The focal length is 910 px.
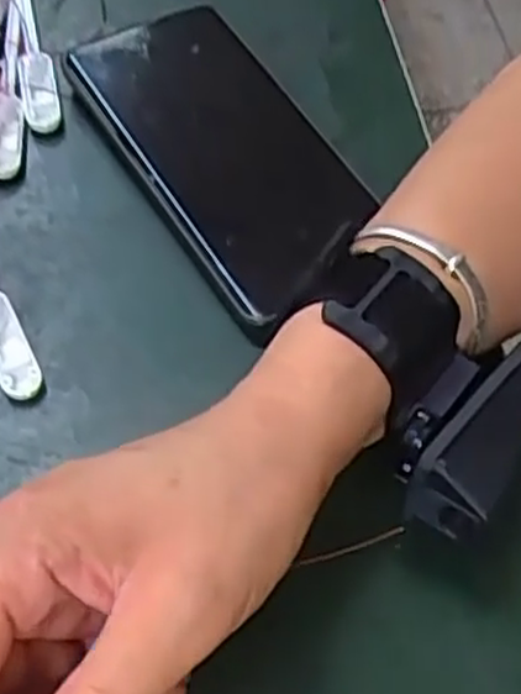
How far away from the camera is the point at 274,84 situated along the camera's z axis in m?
0.41

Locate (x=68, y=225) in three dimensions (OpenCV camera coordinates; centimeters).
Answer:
(-7.5, -4.7, 37.3)

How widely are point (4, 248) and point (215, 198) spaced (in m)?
0.08

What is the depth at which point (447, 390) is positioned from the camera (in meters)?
0.28

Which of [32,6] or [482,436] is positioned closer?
[482,436]

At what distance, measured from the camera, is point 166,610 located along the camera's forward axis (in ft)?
0.68

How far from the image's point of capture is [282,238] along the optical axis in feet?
1.15

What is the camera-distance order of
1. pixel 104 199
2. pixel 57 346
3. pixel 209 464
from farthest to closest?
pixel 104 199 → pixel 57 346 → pixel 209 464

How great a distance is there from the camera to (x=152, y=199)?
14.79 inches

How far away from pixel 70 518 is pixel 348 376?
0.09m

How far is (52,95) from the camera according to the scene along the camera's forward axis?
40.4 cm

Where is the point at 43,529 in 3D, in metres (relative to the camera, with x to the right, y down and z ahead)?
(-0.051, 0.043, 0.216)

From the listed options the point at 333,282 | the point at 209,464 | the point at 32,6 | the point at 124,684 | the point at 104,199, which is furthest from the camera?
the point at 32,6

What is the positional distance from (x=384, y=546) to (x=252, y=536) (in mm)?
85

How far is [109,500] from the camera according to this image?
0.731 ft

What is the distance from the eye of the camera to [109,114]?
39.6cm

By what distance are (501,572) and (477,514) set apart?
0.133 feet

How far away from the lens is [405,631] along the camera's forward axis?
279 millimetres

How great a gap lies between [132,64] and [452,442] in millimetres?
228

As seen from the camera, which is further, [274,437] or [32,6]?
[32,6]

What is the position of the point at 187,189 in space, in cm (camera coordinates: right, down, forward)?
(-2.8, -6.1, 36.8)

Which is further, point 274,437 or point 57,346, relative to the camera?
point 57,346

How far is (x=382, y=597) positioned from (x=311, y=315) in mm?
93
